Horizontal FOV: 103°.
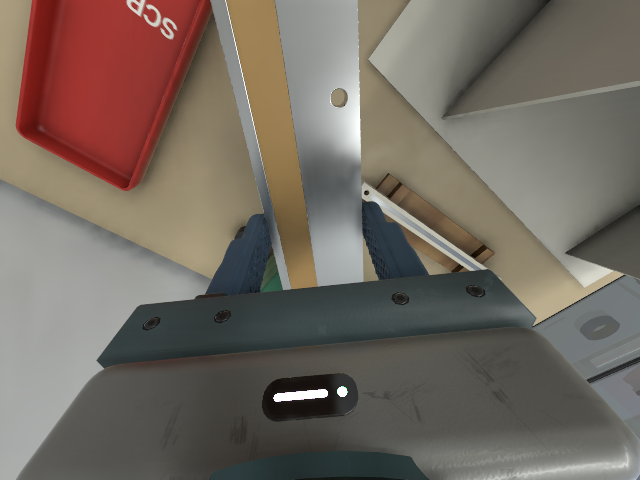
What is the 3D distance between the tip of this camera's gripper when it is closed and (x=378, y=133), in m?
0.130

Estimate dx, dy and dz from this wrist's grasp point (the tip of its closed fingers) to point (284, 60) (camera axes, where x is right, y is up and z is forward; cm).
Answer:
(-1.2, 6.8, -5.1)

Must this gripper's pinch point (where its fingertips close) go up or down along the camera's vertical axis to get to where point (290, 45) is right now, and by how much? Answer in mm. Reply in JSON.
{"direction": "up", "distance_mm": 72}

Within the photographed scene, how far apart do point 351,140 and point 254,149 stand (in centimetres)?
5.1

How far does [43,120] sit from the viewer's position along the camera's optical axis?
219 mm

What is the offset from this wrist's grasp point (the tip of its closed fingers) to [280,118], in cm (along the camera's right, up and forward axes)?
(-1.6, 4.8, -3.9)

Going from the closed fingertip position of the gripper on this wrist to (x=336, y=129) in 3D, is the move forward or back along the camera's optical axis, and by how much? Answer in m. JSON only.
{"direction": "back", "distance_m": 0.036}

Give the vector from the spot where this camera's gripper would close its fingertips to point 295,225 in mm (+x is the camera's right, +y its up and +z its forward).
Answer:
(-12, -3, -7)

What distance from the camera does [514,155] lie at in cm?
25.0

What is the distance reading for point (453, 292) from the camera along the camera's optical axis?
0.231ft

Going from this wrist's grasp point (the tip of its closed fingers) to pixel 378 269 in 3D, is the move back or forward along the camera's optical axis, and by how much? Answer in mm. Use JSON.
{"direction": "back", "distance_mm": 44}

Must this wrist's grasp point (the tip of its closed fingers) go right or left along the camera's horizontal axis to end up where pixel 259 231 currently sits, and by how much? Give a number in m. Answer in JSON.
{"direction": "left", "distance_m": 0.030}

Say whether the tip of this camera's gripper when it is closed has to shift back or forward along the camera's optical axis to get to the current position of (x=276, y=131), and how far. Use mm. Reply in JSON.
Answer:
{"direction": "back", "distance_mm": 36}

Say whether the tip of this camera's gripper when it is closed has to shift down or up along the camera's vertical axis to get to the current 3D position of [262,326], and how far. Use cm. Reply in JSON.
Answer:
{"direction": "down", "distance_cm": 3.5}

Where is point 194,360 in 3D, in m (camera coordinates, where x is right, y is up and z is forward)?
(-0.030, -0.029, 0.061)

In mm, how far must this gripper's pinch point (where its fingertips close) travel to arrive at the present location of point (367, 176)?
122

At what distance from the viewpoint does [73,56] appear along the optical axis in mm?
197

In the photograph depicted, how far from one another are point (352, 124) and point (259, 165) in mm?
53

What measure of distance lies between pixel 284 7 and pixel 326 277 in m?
0.145

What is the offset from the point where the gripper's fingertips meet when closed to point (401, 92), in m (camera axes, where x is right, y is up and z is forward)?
(0.074, 0.115, 0.055)
